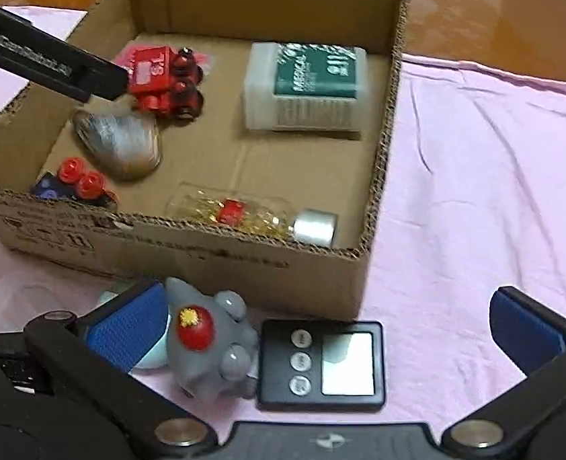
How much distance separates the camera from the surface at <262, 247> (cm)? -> It's about 22.7 centimeters away.
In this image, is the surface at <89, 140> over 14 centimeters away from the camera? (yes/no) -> yes
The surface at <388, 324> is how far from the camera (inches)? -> 11.2 inches, roughly.
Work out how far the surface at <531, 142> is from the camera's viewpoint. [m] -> 0.350 meters or so.
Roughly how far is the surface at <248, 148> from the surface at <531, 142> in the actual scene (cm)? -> My estimate is 21.7 centimeters.
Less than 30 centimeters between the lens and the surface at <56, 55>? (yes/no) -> yes
